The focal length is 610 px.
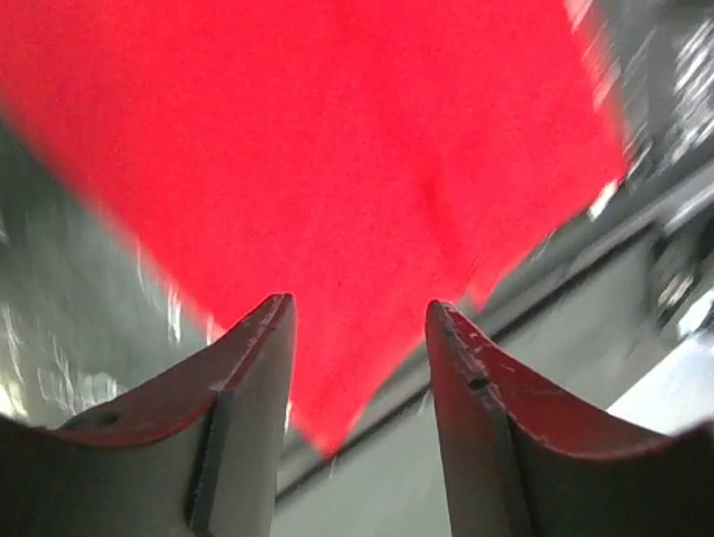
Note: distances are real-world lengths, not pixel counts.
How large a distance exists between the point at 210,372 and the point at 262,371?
0.010 metres

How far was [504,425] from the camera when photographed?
75mm

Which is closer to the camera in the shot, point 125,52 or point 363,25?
point 125,52

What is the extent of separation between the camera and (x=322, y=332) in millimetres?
282

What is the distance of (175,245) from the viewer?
9.20 inches

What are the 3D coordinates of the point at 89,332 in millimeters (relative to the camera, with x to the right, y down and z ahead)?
(-102, 24, 233)

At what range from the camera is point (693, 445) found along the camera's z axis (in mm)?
35

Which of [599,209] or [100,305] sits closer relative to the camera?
[100,305]

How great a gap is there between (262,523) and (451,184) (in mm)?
214

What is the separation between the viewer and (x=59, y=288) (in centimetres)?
22.2

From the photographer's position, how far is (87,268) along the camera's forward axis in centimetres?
22.5

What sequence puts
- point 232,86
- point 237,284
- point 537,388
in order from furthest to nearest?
point 237,284, point 232,86, point 537,388

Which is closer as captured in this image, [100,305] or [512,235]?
[100,305]

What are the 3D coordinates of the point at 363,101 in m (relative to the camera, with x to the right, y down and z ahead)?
(0.003, -0.071, 0.255)

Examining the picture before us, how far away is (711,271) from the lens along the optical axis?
1.478 feet

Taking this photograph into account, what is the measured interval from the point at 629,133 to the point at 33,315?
33.4cm

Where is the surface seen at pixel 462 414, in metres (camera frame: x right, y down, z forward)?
(0.016, 0.023, 0.095)

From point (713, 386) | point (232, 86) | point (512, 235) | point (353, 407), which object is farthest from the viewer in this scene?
point (713, 386)

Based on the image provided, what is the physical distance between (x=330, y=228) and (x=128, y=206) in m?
0.086

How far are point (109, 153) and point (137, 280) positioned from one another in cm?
5.2

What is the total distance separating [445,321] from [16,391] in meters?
0.178

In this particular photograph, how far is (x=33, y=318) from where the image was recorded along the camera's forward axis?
22.1 cm

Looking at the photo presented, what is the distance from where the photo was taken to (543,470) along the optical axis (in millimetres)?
54
